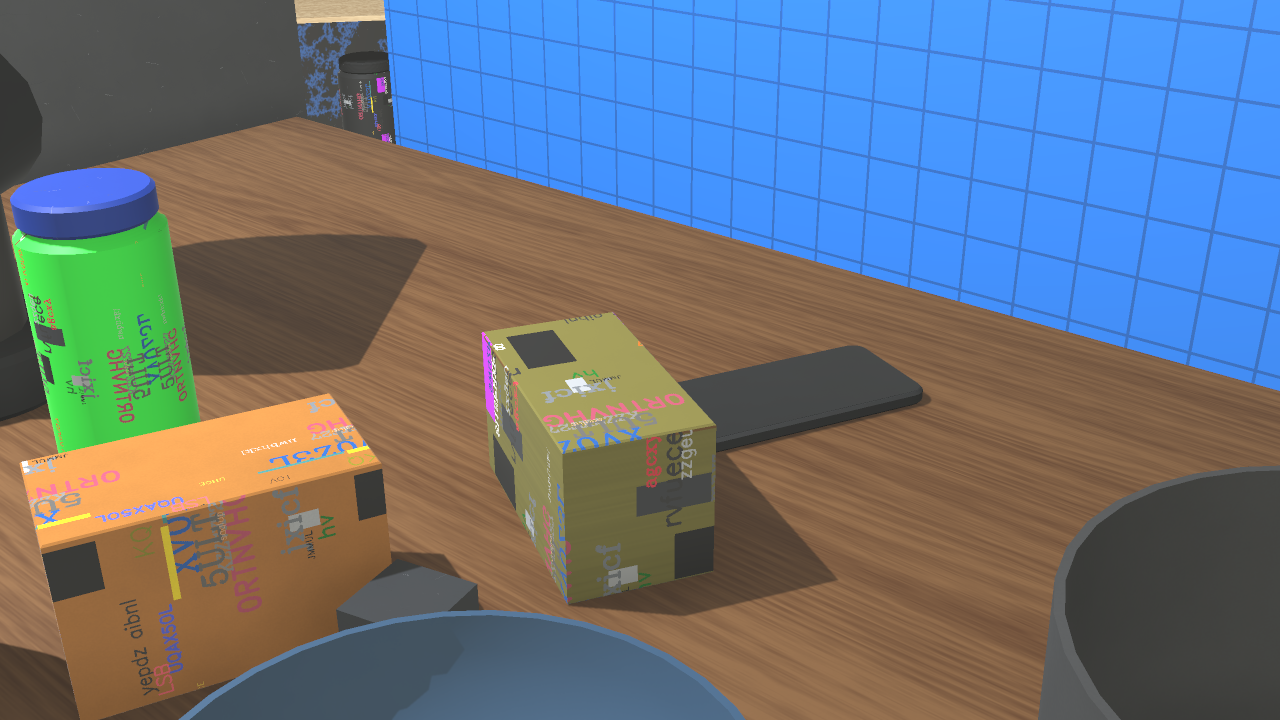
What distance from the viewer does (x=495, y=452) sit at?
0.653 metres

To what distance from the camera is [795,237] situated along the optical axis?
3.596 feet

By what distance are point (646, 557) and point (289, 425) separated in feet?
0.517

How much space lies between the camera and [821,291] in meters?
0.875

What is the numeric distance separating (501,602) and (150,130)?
2.510ft

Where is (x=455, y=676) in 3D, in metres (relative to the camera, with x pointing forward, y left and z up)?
(0.464, 0.064, -0.110)

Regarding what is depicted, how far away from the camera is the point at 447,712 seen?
462mm

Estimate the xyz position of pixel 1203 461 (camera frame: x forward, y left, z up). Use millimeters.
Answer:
(671, -282, -51)

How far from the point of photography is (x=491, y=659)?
1.524ft

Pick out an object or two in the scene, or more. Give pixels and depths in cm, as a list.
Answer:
- box (204, 547): 49.4 cm
- phone (799, 394): 72.3 cm

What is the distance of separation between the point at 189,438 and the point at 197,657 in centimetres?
8.6

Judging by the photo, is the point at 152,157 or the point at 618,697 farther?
the point at 152,157

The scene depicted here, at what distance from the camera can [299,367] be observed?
2.545 feet

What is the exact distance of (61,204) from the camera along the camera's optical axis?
22.92 inches

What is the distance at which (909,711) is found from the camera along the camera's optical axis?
0.502m

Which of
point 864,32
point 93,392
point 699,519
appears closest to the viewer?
point 699,519

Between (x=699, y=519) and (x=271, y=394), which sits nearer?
(x=699, y=519)

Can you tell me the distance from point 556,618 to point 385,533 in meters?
0.102
